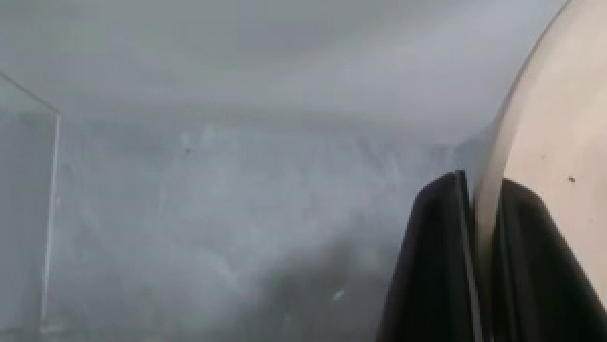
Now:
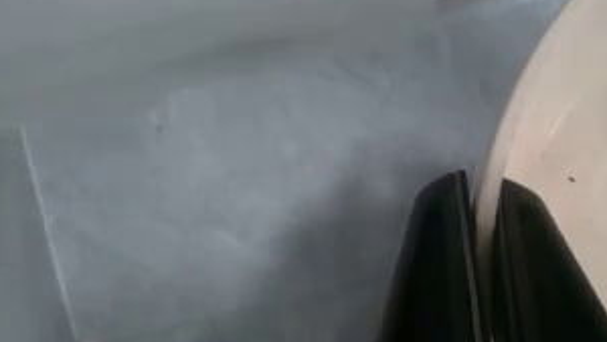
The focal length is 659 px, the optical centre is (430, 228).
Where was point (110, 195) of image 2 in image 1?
[122, 197]
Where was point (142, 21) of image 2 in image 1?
[280, 82]
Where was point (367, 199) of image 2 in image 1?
[353, 264]
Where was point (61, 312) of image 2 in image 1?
[40, 293]
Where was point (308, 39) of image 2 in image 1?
[369, 124]
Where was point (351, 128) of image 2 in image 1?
[356, 199]
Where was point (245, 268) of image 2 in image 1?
[228, 295]
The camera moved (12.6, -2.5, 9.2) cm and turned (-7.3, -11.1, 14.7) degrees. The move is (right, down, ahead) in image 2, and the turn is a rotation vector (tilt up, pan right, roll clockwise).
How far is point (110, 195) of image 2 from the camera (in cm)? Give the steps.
Match in image 1: (122, 197)
Lens distortion: small
With the camera's turn undone = (122, 197) rotated by (7.3, 11.1, -14.7) degrees = (255, 177)
Shift in x = 255 - 110 = 145 px
Pixels from centre = 255 - 430 = -175 px
Depth = (focal length * move right - pixels from centre * move ahead) / shift = (659 * 12.6 - (-175) * 9.2) / 145 = (8303.4 - (-1610)) / 145 = 9913.4 / 145 = 68.4 cm
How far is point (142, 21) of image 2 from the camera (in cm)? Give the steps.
Match in image 1: (280, 82)
Lens distortion: small
With the camera's turn undone = (280, 82) rotated by (7.3, 11.1, -14.7) degrees = (364, 25)
Shift in x = 364 - 142 = 222 px
Pixels from centre = 364 - 430 = -66 px
Depth = (focal length * move right - pixels from centre * move ahead) / shift = (659 * 12.6 - (-66) * 9.2) / 222 = (8303.4 - (-607.2)) / 222 = 8910.6 / 222 = 40.1 cm
